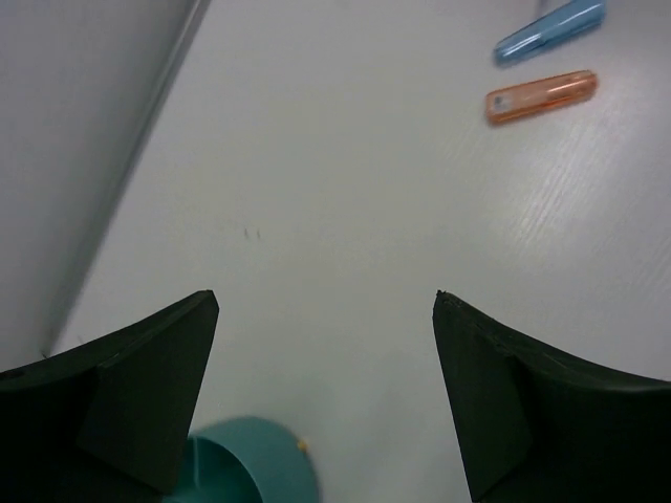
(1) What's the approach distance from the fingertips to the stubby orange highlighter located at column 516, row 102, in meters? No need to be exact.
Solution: 0.23 m.
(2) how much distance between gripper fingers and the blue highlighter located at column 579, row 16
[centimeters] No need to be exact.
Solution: About 34 cm from the blue highlighter located at column 579, row 16.
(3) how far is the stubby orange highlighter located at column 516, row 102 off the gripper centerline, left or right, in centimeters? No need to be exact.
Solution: About 16 cm right.
